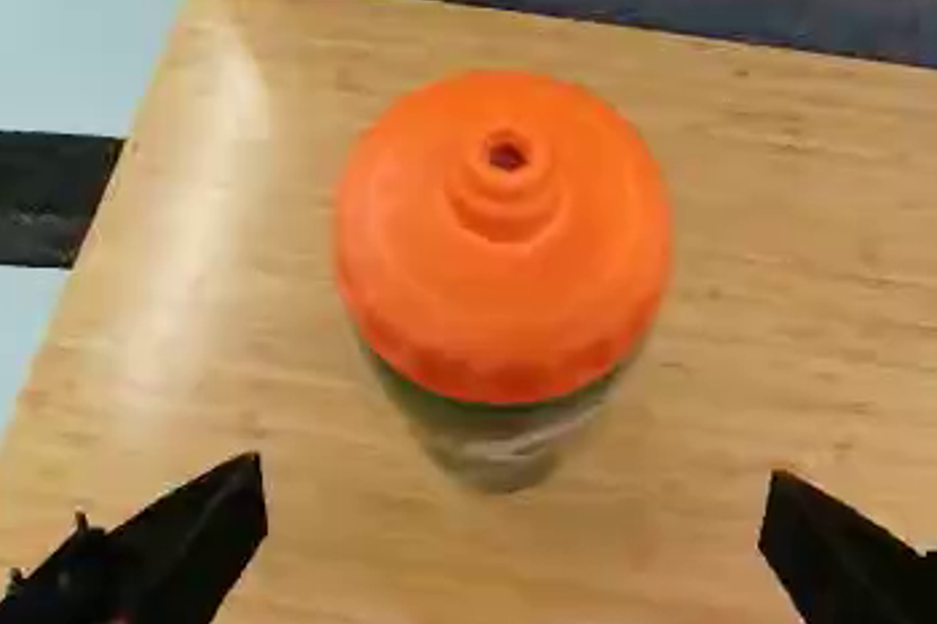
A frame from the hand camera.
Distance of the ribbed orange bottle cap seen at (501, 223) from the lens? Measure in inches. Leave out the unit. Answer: 4
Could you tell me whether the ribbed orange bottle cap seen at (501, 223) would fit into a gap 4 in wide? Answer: yes
